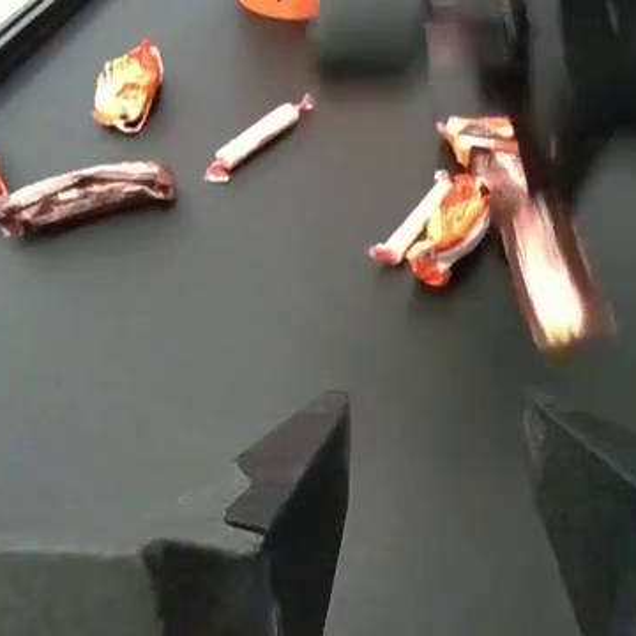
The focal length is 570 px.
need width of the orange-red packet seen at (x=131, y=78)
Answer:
approx. 0.037 metres
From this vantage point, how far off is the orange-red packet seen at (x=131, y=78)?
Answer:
approx. 0.381 metres
